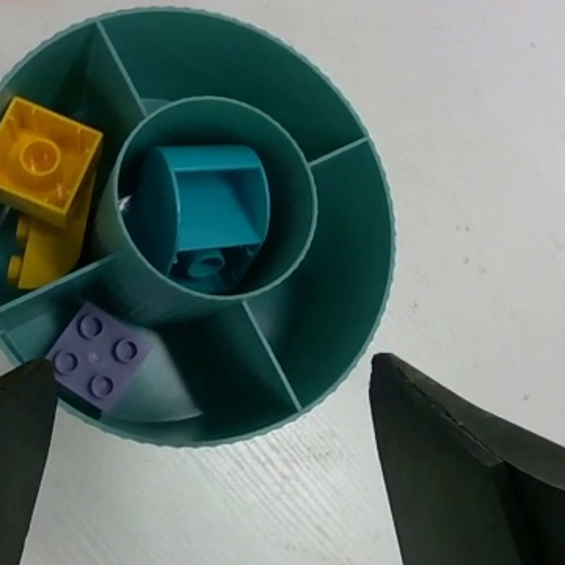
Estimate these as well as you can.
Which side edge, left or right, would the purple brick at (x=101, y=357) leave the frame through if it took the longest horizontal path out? right
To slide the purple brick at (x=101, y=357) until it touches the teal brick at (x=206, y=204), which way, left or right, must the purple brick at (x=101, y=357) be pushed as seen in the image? right
